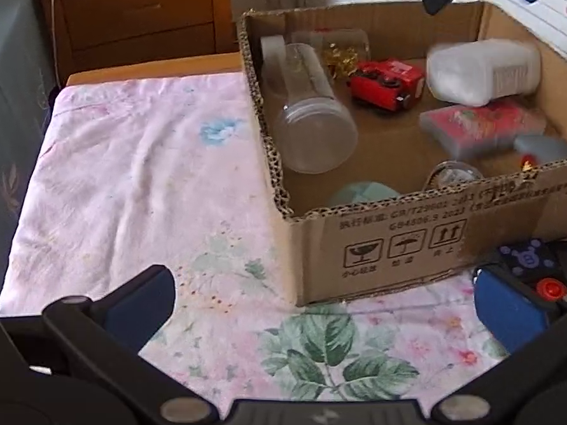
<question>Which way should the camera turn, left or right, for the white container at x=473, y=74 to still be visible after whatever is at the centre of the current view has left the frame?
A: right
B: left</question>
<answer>A</answer>
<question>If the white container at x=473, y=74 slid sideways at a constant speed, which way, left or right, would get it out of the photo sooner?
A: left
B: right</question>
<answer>B</answer>
